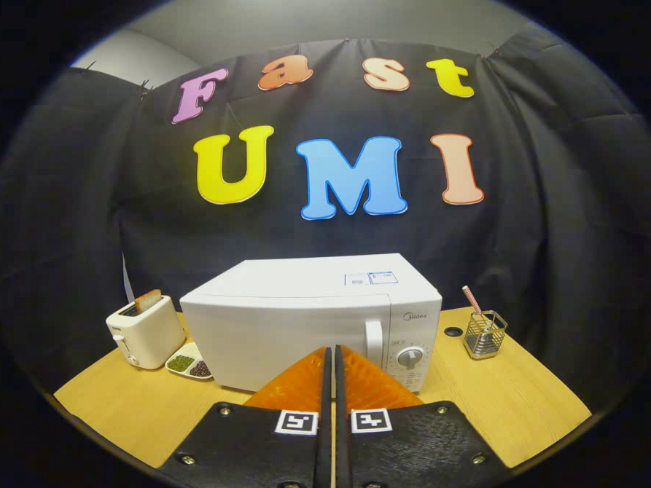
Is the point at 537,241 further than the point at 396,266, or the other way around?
the point at 537,241

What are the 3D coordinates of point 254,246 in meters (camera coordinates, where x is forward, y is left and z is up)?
(0.776, 0.239, -0.008)

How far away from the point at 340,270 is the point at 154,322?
46.9 cm

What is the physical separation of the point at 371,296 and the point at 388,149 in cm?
61.1

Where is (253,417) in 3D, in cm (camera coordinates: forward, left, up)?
(6.0, 2.7, -7.0)

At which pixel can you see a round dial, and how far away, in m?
[409, 357], 0.293 m

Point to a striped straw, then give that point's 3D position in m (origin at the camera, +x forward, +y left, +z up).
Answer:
(472, 300), at (0.441, -0.322, -0.140)

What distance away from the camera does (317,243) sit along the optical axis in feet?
2.519

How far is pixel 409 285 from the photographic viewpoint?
327mm

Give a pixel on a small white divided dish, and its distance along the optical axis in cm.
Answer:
[189,365], 42.2 cm

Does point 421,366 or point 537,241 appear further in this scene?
point 537,241

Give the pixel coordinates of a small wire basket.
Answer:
(484, 335)

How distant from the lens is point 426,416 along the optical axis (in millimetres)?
56

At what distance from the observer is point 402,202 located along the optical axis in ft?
2.386

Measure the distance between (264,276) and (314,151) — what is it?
1.705ft

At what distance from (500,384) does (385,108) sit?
3.124ft

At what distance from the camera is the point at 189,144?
73.5 centimetres

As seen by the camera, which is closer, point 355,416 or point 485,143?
point 355,416

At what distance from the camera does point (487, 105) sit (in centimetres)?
61.0

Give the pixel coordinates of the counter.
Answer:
(518, 405)

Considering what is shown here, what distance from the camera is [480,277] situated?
693 mm

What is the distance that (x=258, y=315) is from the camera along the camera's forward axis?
299mm

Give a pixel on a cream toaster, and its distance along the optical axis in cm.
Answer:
[145,331], 39.1 cm
